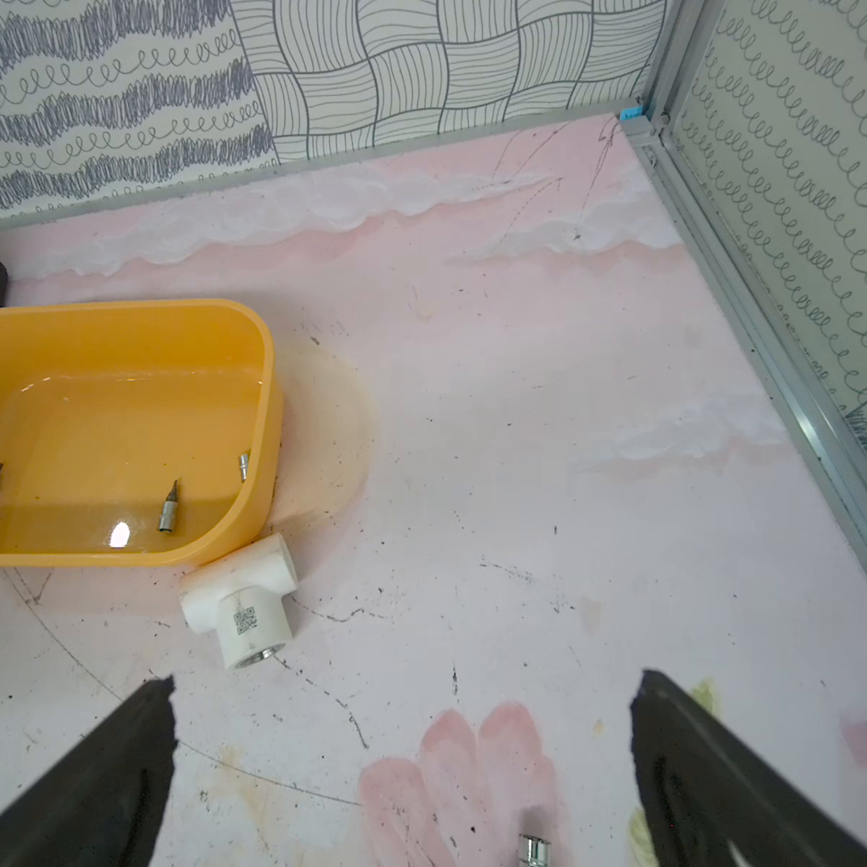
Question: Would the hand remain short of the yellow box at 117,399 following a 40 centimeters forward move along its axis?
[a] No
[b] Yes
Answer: [a]

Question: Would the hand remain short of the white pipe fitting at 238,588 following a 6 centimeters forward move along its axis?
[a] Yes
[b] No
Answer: [a]

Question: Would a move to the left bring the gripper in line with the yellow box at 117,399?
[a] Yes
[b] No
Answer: [a]

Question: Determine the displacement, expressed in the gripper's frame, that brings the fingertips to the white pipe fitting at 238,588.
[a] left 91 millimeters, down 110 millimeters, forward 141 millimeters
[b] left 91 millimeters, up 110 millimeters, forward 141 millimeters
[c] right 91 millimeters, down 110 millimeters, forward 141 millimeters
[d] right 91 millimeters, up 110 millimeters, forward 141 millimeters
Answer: [a]

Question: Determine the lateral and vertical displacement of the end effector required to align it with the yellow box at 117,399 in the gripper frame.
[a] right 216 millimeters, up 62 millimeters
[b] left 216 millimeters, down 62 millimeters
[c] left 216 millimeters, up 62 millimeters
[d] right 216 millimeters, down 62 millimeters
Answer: [b]

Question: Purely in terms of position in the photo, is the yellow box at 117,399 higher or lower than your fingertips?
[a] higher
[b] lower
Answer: [a]

